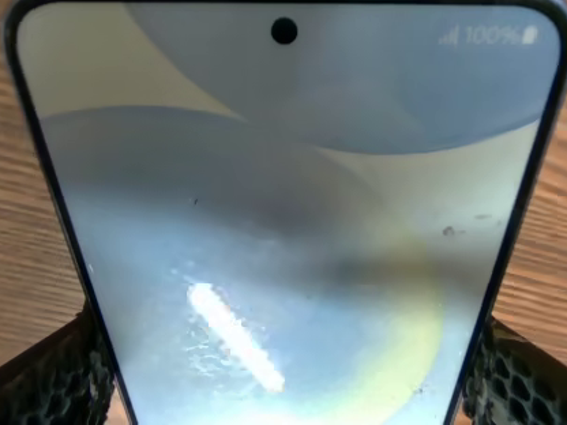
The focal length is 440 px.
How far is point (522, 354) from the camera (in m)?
0.07
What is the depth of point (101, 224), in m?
0.07
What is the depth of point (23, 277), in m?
0.14
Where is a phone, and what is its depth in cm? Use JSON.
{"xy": [290, 131], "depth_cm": 6.5}
